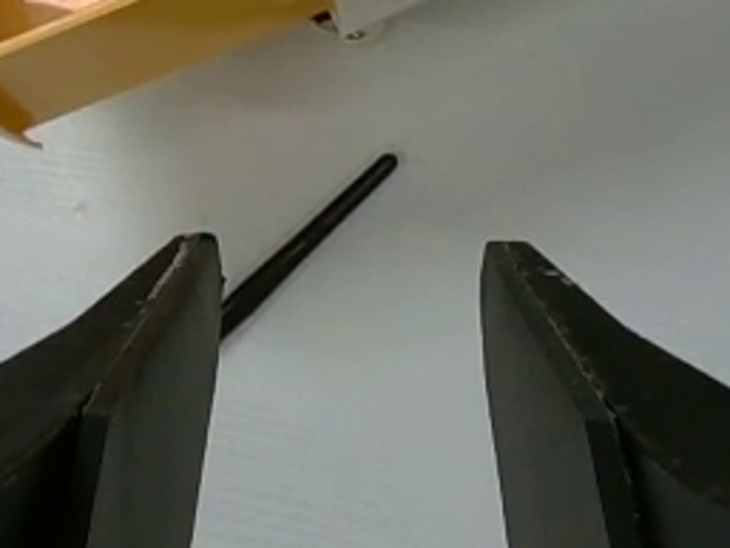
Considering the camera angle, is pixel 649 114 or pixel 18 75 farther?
pixel 649 114

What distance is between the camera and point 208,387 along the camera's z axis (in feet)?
0.505

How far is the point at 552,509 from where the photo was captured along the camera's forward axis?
0.345 feet

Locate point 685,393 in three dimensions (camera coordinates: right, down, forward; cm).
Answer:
(2.6, 0.9, 9.3)

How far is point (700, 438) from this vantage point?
0.082 m

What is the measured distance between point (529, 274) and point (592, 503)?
4.5cm

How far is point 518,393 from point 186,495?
0.138 feet

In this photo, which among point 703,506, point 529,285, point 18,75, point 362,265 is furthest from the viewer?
point 362,265

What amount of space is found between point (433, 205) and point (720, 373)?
128 millimetres

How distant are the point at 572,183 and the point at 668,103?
5.3cm

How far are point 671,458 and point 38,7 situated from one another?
0.344 meters

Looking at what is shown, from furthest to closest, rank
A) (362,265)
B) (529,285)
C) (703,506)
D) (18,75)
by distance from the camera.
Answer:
(362,265) > (18,75) > (529,285) > (703,506)

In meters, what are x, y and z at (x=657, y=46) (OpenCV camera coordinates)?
(0.122, -0.095, 0.461)

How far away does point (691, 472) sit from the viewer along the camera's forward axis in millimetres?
72

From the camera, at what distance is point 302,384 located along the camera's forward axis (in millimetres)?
453

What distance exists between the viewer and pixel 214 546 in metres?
0.447

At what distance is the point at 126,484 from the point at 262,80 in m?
0.384

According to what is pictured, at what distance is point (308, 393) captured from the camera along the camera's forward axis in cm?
45.2

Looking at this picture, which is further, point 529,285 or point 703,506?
point 529,285

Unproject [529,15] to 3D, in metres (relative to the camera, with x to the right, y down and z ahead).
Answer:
(0.070, -0.109, 0.466)

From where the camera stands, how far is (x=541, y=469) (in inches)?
4.32

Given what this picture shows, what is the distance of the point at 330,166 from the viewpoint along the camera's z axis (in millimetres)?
463

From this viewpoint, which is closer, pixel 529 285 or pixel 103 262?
pixel 529 285
